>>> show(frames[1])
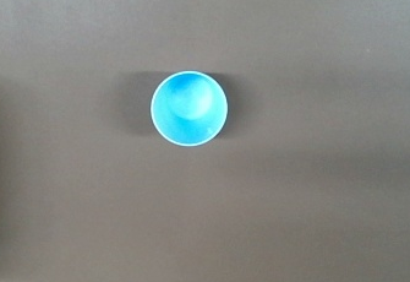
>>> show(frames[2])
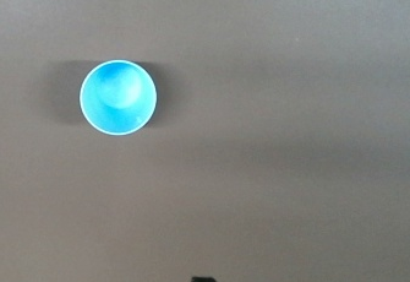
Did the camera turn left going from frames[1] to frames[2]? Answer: No.
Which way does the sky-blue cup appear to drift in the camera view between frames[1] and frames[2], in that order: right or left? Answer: Left.
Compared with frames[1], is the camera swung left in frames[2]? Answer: No.
